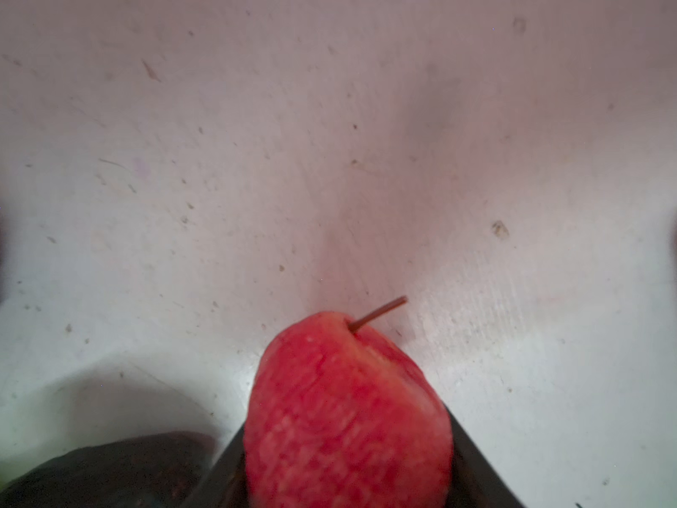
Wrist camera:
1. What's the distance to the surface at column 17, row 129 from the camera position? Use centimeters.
11.9 centimeters
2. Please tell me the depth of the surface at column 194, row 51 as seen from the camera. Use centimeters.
10.9 centimeters
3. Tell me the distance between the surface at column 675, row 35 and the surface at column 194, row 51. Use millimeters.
175 millimeters
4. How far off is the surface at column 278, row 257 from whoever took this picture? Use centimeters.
12.1 centimeters
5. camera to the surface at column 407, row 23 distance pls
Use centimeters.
10.3 centimeters
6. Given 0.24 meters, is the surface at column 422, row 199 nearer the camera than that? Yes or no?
yes
